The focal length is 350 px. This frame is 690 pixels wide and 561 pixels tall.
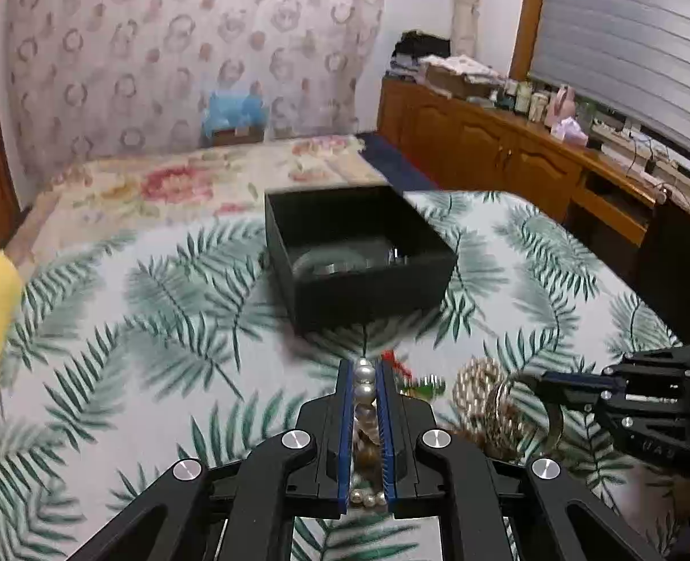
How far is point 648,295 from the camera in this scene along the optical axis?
656 mm

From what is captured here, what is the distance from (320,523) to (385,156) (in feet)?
4.512

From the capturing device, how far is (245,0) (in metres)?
1.453

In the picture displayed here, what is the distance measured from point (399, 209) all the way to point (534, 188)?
1269 mm

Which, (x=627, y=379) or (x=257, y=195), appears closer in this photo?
(x=627, y=379)

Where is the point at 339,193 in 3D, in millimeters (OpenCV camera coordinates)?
(-5, -83, 331)

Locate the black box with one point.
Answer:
(283, 237)

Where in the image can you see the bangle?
(493,403)

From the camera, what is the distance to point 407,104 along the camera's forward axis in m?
1.936

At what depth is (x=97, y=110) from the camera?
4.721 feet

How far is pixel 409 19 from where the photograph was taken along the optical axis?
1841 millimetres

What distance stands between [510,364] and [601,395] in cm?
9.5

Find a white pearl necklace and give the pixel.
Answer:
(365, 390)

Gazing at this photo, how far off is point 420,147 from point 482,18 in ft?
3.308

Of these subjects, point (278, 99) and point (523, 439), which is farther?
point (278, 99)

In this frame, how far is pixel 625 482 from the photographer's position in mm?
163

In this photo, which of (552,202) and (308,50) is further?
(308,50)

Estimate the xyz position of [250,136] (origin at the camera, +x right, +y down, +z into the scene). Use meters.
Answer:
(-0.527, -0.788, 1.780)

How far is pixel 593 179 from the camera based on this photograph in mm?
1085

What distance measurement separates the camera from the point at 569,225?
124.9cm
